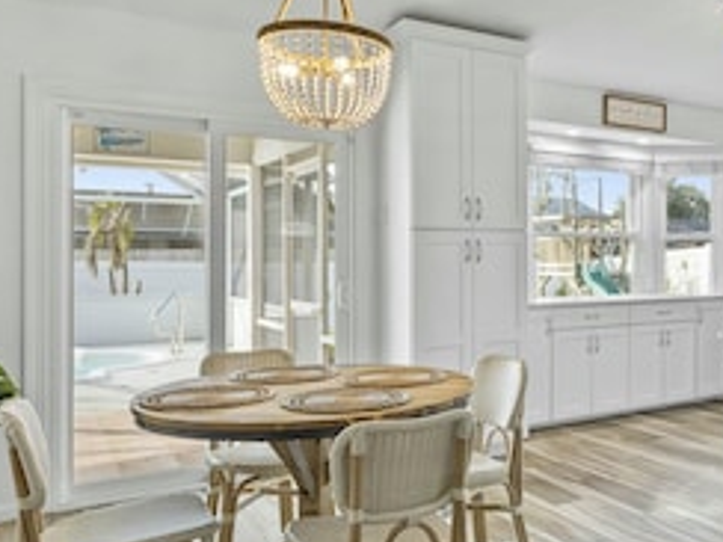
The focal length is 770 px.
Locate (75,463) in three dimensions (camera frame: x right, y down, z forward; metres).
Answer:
(-1.37, 0.99, 4.53)

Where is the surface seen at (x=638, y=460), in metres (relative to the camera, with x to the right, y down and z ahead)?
(1.64, 1.13, 4.30)

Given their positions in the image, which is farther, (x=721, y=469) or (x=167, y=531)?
(x=721, y=469)

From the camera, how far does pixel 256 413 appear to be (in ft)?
7.73

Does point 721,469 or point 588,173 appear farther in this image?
point 588,173

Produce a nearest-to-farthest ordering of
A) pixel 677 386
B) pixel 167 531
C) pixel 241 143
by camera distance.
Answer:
1. pixel 167 531
2. pixel 241 143
3. pixel 677 386

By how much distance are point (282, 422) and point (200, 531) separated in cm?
41

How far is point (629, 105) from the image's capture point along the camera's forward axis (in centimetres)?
562

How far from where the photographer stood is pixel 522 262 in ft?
15.8

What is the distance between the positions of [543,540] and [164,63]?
3109 mm

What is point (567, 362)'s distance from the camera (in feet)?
17.2

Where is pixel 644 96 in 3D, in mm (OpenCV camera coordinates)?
(2221, -1380, 5684)

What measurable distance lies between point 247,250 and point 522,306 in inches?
66.0

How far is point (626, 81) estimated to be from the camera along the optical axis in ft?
17.9

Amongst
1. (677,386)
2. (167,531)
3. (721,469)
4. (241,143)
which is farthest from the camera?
(677,386)

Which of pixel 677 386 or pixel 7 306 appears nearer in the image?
pixel 7 306

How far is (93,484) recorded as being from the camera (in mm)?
4440

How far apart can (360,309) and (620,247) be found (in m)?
2.67

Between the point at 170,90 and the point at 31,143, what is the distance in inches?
27.3

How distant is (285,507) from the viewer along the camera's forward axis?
9.94 ft

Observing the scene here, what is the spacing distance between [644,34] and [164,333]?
3421 millimetres

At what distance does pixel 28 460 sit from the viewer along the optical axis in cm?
222

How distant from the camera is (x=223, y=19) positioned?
14.7 feet
